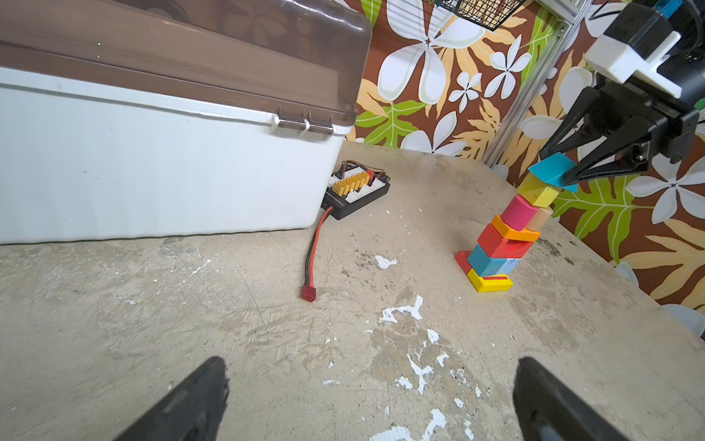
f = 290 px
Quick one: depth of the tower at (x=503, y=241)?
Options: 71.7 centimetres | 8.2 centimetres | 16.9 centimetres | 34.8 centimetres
34.8 centimetres

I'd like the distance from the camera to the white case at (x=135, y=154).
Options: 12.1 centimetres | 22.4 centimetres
22.4 centimetres

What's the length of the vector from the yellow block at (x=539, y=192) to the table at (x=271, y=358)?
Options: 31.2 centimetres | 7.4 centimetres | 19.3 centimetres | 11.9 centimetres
31.2 centimetres

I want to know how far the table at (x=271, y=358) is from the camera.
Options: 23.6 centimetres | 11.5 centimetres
23.6 centimetres

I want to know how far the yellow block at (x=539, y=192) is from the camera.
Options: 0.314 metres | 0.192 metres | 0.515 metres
0.314 metres

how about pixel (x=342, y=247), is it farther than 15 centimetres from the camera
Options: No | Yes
Yes

